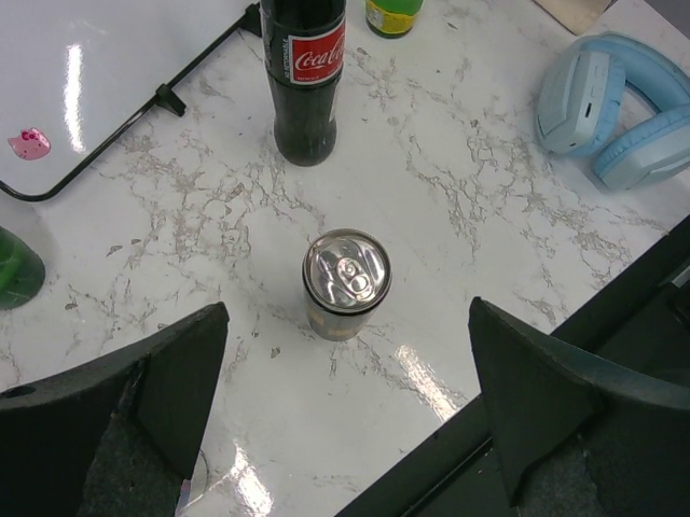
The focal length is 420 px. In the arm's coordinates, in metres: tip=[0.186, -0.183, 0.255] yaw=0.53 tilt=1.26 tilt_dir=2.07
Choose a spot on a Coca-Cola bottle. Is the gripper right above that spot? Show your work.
Coca-Cola bottle: at (303, 29)
Spot straight below the gripper: (325, 383)
Error right in the image ≈ -0.025 m
Error up in the image ≈ 0.216 m
Image right, in the arm's axes = (cos(yaw), sin(yaw)) = (cos(0.53), sin(0.53)) = (0.863, 0.506)
Image up, in the arm's axes = (-sin(yaw), cos(yaw)) = (-0.506, 0.863)
Move = error right × image right + error up × image up = -0.025 × (0.863, 0.506) + 0.216 × (-0.506, 0.863) = (-0.131, 0.174) m
Target = tip + move = (0.186, -0.183) + (-0.131, 0.174) = (0.055, -0.009) m
Length of the move = √((-0.131)² + 0.174²) = 0.218 m
Lined up (within 0.02 m)? 0.218 ≥ 0.02, so no
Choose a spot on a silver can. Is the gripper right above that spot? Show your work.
Silver can: at (346, 266)
Spot straight below the gripper: (325, 383)
Error right in the image ≈ 0.008 m
Error up in the image ≈ 0.055 m
Image right, in the arm's axes = (cos(yaw), sin(yaw)) = (cos(0.53), sin(0.53)) = (0.863, 0.506)
Image up, in the arm's axes = (-sin(yaw), cos(yaw)) = (-0.506, 0.863)
Move = error right × image right + error up × image up = 0.008 × (0.863, 0.506) + 0.055 × (-0.506, 0.863) = (-0.021, 0.052) m
Target = tip + move = (0.186, -0.183) + (-0.021, 0.052) = (0.165, -0.131) m
Length of the move = √((-0.021)² + 0.052²) = 0.056 m
Lined up (within 0.02 m)? 0.056 ≥ 0.02, so no
